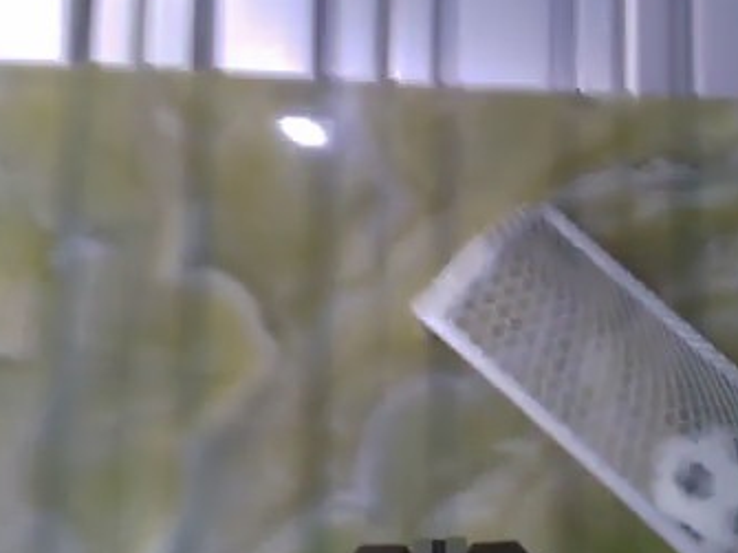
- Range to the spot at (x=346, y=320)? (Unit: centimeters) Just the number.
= 32.0
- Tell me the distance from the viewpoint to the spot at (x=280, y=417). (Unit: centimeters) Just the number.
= 31.6
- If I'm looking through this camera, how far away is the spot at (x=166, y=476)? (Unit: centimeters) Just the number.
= 31.5
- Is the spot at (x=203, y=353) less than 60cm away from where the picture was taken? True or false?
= true
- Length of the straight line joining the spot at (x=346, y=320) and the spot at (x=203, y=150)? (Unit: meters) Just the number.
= 0.073
